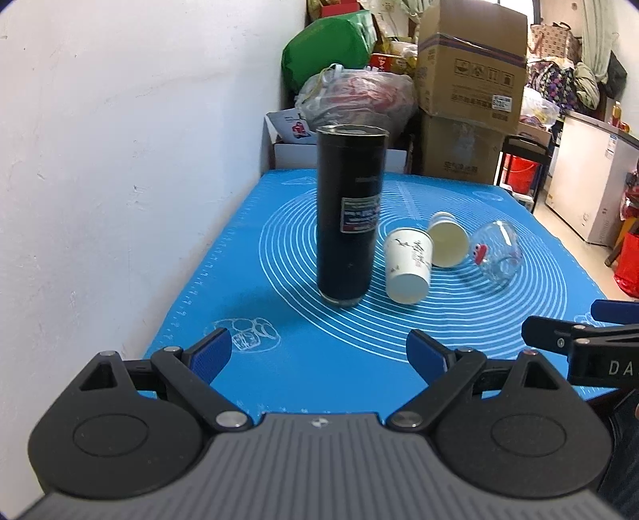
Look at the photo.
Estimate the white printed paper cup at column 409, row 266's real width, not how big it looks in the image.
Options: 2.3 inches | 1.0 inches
2.3 inches
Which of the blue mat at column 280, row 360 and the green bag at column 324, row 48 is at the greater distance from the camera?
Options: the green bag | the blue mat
the green bag
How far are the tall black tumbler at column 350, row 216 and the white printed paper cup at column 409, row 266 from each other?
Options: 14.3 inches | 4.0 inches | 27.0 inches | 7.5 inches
4.0 inches
